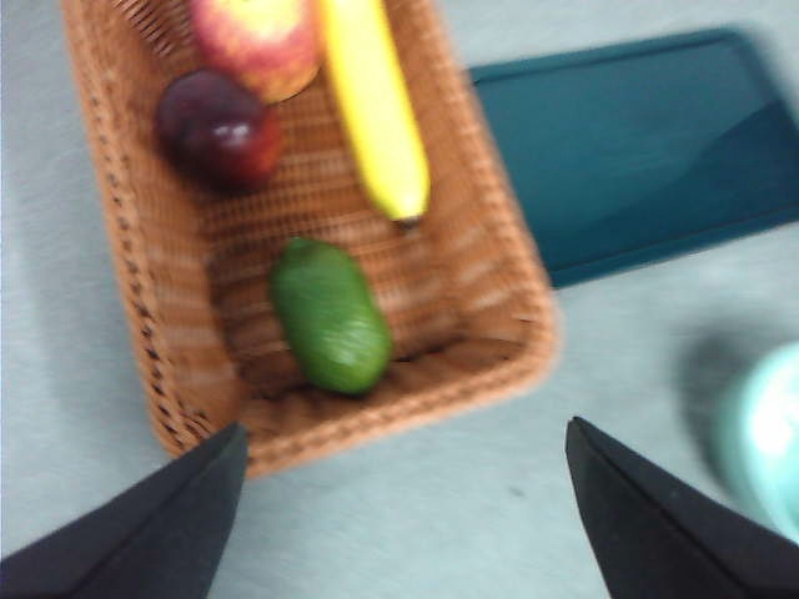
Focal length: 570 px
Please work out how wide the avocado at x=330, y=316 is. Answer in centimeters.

My estimate is 4.8 centimeters.

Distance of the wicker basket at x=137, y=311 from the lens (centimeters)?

The wicker basket at x=137, y=311 sits about 25.5 centimeters away.

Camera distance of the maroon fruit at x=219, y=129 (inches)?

10.9 inches or so.

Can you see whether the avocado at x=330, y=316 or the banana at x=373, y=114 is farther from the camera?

The banana is the more distant one.

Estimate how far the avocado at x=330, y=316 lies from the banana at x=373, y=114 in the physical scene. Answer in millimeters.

118 millimeters or so.

